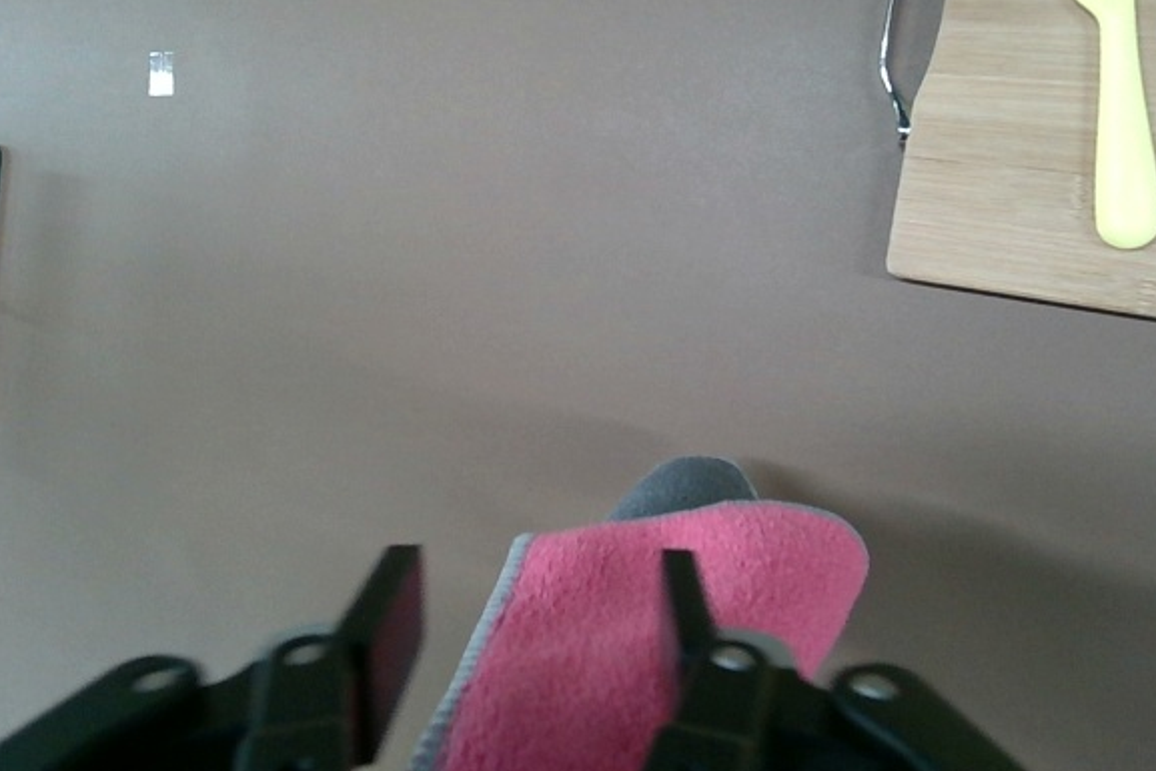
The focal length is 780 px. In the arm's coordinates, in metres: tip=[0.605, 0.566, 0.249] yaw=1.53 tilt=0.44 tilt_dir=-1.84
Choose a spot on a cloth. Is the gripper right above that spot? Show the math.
Cloth: at (610, 663)
Spot straight below the gripper: (562, 575)
Offset right in the image ~ 0.016 m
Offset up in the image ~ -0.011 m
Image right, in the arm's axes = (cos(yaw), sin(yaw)) = (cos(1.53), sin(1.53)) = (0.041, 0.999)
Image up, in the arm's axes = (-sin(yaw), cos(yaw)) = (-0.999, 0.041)
Move = offset right * image right + offset up * image up = 0.016 * (0.041, 0.999) + (-0.011) * (-0.999, 0.041) = (0.012, 0.016) m
New position = tip + move = (0.605, 0.566) + (0.012, 0.016) = (0.617, 0.582) m
Distance to move = sqrt(0.012**2 + 0.016**2) = 0.02000 m
Lined up (within 0.02 m)? 0.02000 >= 0.02, so no
